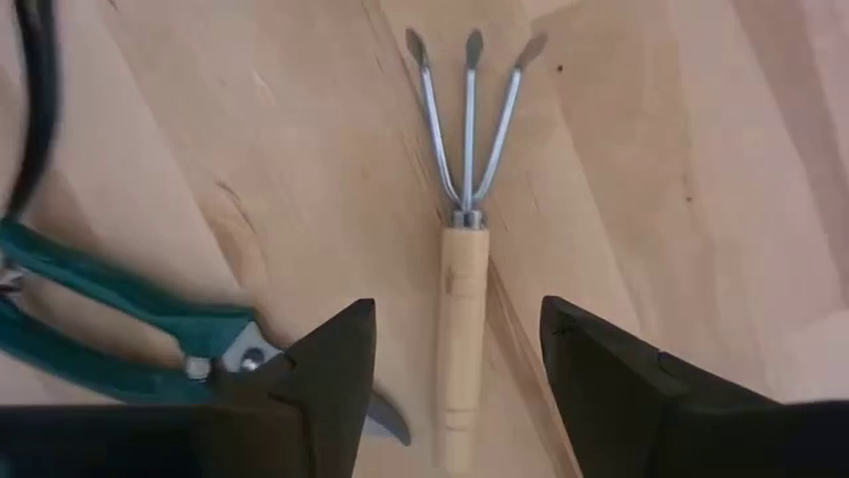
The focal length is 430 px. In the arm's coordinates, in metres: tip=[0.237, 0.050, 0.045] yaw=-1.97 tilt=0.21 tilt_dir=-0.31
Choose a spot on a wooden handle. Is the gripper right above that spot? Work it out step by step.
Wooden handle: at (464, 243)
Spot straight below the gripper: (452, 271)
Offset right in the image ≈ 0.005 m
Offset up in the image ≈ 0.010 m
Image right, in the arm's axes = (cos(yaw), sin(yaw)) = (cos(-1.97), sin(-1.97)) = (-0.389, -0.921)
Image up, in the arm's axes = (-sin(yaw), cos(yaw)) = (0.921, -0.389)
Move = offset right · image right + offset up · image up = 0.005 · (-0.389, -0.921) + 0.010 · (0.921, -0.389) = (0.007, -0.008) m
Goal = tip + move = (0.237, 0.050) + (0.007, -0.008) = (0.244, 0.042) m
Distance to move = √(0.007² + (-0.008)²) = 0.011 m
Lined up (within 0.02 m)? 0.011 < 0.02, so yes
